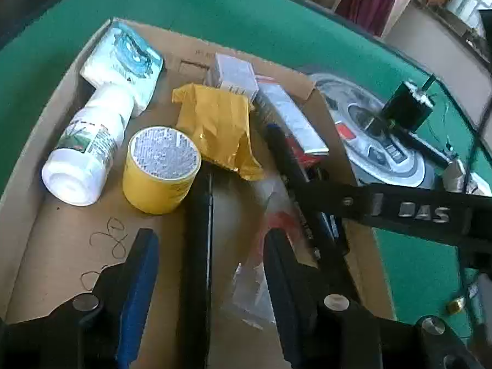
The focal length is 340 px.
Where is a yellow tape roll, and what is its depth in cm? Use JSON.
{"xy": [160, 170], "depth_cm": 16.3}
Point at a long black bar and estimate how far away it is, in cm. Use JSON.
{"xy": [198, 288], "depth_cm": 15.1}
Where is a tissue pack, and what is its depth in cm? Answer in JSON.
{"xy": [127, 62], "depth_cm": 22.0}
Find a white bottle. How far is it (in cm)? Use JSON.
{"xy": [91, 145], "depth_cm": 16.0}
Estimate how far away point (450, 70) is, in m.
1.306
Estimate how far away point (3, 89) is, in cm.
20.8
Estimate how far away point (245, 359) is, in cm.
14.3
